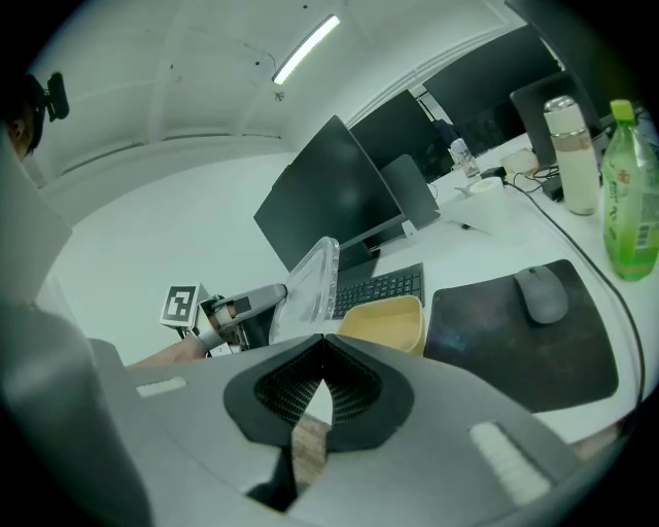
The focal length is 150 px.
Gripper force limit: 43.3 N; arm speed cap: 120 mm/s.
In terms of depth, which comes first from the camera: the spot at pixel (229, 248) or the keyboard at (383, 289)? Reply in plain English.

Going with the keyboard at (383, 289).

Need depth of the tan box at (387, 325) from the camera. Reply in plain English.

It's about 0.28 m away.

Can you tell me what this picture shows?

A wide-angle view over a gripper shows a white desk with monitors, a keyboard, a mouse on a dark mat, a yellow container, a clear lid and some bottles, with another gripper-like device on the left.

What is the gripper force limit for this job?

The gripper force limit is 43.3 N.

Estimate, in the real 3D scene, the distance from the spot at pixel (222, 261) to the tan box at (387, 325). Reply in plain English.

1.65 m

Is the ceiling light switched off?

No, the ceiling light is glowing.

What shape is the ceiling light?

It is a long, thin straight strip.

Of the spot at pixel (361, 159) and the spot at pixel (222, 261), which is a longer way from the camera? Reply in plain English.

The spot at pixel (222, 261) is the more distant one.

